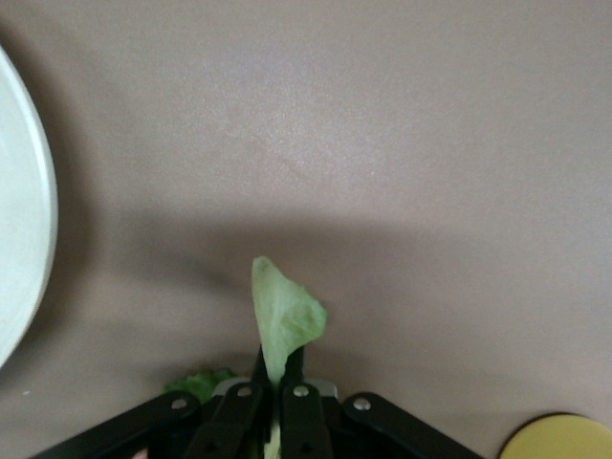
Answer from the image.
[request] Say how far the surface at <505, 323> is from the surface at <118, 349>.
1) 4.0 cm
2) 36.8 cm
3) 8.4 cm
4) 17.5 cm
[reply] 4)
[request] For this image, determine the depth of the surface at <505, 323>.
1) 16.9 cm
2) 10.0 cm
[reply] 1)
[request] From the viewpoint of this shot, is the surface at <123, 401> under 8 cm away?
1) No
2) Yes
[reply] 1)
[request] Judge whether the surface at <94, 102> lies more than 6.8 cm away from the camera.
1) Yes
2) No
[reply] 1)
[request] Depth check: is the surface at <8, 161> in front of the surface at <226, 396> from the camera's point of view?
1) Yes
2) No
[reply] 2)
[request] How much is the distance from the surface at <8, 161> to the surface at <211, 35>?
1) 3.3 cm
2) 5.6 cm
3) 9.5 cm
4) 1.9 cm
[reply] 3)
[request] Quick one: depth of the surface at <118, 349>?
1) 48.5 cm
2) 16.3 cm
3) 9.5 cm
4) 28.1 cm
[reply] 2)
